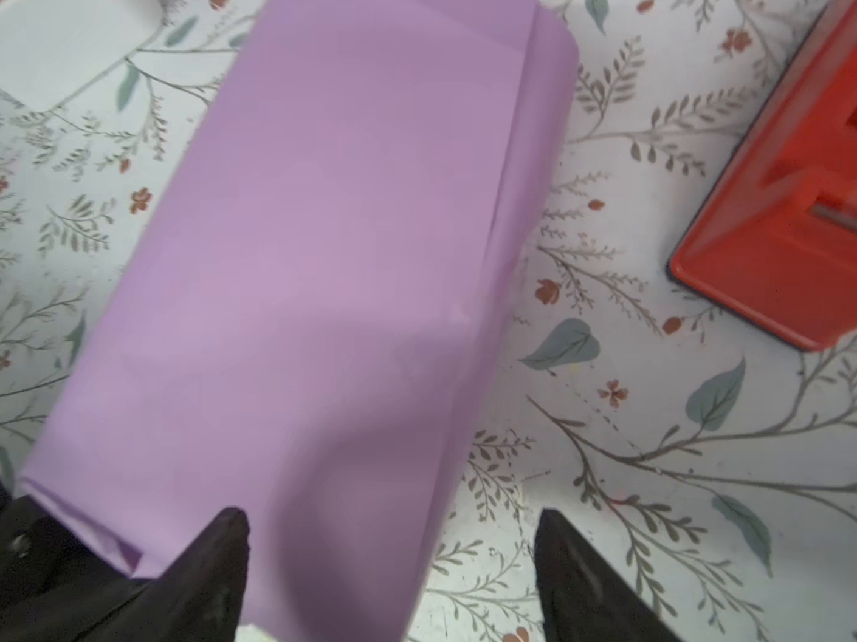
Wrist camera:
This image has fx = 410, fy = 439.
Query: Should the robot move its gripper left or right to get away from the wrapping paper at pixel 283,375?
Result: Right
Query: Can you tell if your hand is to the left of the red tape dispenser at pixel 834,228? (Y/N)
Result: Y
Query: With respect to the wrapping paper at pixel 283,375, does the red tape dispenser at pixel 834,228 appear down or up in the frame?
Result: Up
